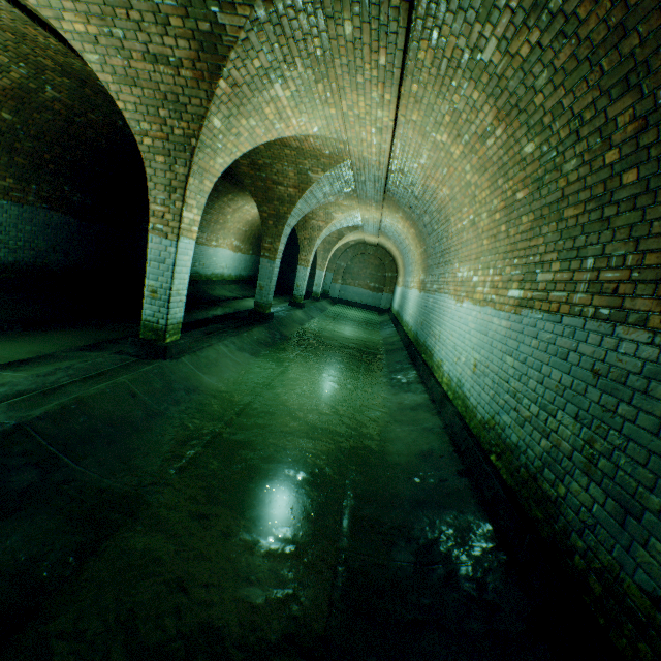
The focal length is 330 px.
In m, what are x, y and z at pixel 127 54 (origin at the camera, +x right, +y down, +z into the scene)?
(-2.37, -3.22, 3.85)

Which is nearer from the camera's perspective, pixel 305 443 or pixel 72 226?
pixel 305 443

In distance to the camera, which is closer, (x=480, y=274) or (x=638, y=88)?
(x=638, y=88)

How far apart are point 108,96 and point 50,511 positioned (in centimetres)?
752

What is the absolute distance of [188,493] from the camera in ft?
10.3

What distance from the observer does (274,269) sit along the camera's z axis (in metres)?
9.80

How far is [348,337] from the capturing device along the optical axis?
13008mm

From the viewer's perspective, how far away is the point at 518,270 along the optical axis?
3.81 metres

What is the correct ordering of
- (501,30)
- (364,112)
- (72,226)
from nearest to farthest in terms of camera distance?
1. (501,30)
2. (364,112)
3. (72,226)

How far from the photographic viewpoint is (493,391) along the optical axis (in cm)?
388

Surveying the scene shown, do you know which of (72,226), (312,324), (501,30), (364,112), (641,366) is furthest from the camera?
(312,324)

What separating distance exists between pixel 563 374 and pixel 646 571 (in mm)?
1341

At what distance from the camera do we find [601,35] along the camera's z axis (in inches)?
83.0

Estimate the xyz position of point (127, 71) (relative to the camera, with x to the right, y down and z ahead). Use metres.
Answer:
(-2.46, -3.13, 4.00)

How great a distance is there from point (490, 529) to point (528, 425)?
963 mm

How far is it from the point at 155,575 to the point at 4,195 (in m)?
8.57

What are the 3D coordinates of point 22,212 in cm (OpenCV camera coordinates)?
(-686, -263, 736)

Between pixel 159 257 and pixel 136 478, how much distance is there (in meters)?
3.21

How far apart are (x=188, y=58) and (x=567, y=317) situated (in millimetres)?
4754

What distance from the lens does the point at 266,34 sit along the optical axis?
11.6 ft

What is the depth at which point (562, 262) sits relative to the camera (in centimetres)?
295

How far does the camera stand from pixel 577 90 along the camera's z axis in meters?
2.46

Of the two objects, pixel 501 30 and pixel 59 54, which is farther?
pixel 59 54
